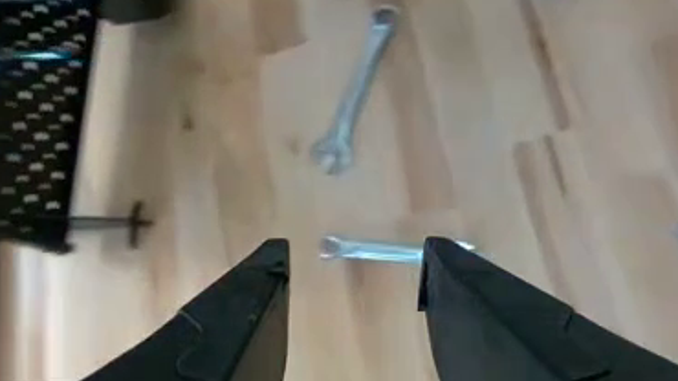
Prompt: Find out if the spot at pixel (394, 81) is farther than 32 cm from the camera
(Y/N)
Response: Y

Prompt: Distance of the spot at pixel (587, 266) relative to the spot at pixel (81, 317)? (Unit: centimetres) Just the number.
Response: 38.2

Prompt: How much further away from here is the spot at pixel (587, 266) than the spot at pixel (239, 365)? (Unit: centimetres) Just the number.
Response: 32.2

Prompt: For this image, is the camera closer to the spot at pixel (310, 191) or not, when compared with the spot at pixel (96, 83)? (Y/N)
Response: Y

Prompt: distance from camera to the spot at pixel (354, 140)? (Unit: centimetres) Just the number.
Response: 44.9

